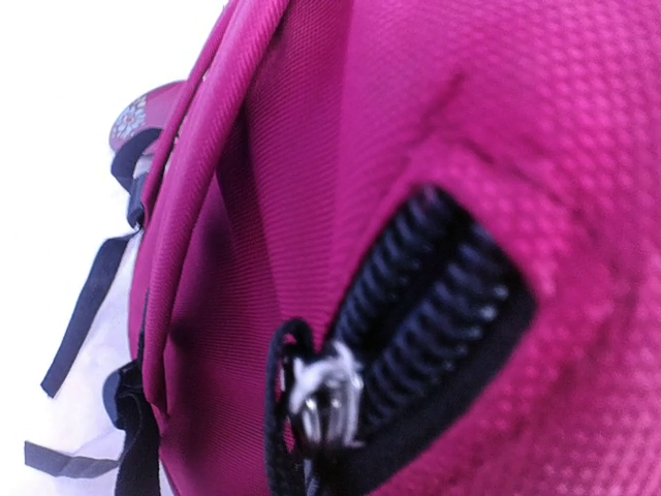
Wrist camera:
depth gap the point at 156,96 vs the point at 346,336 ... 15 inches
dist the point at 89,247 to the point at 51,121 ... 9 inches
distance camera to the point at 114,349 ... 11 inches
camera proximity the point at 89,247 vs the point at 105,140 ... the point at 89,247
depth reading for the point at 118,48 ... 16 inches
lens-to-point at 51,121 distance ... 15 inches
